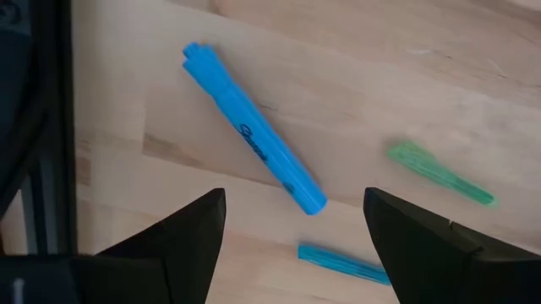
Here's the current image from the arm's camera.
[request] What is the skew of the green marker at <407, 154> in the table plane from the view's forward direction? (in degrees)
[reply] 63°
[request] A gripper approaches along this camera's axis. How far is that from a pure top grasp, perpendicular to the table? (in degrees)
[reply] 24°
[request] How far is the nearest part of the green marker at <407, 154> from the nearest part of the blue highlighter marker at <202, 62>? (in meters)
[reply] 0.048 m
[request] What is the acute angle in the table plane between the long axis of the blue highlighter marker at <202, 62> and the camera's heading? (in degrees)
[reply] 37°
